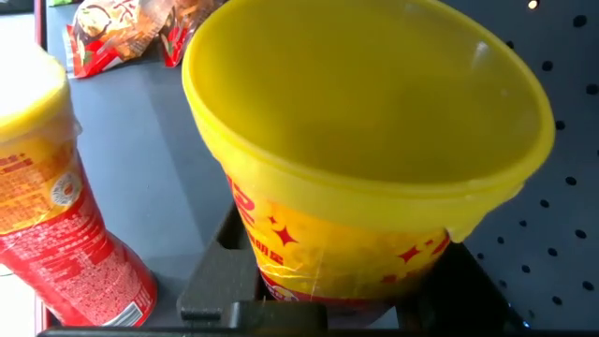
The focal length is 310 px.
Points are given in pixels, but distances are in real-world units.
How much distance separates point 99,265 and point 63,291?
0.068 ft

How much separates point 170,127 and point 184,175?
0.084m

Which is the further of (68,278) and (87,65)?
(87,65)

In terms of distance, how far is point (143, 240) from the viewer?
0.917 feet

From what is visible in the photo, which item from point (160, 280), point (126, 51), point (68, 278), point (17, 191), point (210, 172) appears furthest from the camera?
point (126, 51)

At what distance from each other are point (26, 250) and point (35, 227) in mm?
14

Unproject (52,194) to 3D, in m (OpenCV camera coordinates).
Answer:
(-0.105, 0.011, 0.132)

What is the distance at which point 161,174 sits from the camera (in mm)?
333

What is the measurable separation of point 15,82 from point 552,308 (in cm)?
30.3

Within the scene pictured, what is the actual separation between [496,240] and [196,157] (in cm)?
29.9

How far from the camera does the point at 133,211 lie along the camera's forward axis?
0.979 feet

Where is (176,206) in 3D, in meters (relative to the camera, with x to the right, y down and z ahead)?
(-0.122, 0.037, 0.309)

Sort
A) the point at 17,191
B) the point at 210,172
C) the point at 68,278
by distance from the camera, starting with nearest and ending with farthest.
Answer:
the point at 17,191 < the point at 68,278 < the point at 210,172

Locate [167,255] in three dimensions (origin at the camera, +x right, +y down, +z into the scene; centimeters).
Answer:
(-11.6, 7.6, 27.3)

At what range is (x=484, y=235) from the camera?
0.219 m

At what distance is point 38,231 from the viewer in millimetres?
136

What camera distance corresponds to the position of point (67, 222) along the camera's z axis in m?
0.142

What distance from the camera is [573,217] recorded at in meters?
0.168

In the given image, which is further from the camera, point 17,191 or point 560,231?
point 560,231

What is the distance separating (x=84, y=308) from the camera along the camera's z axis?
0.595 ft

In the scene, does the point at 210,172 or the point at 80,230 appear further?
the point at 210,172

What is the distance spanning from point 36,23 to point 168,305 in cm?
56.0

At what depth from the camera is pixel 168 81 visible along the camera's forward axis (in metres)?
0.454
